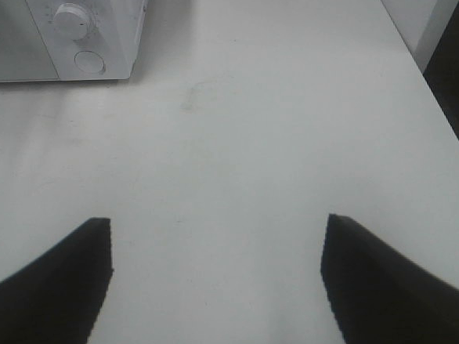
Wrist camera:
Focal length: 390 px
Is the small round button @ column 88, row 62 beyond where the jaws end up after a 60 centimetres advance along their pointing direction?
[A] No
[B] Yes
A
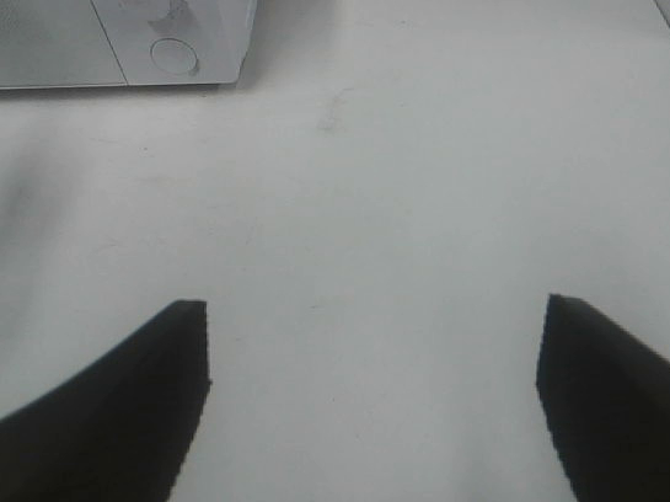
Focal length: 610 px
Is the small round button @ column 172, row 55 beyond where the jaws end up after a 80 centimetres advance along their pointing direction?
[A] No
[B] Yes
A
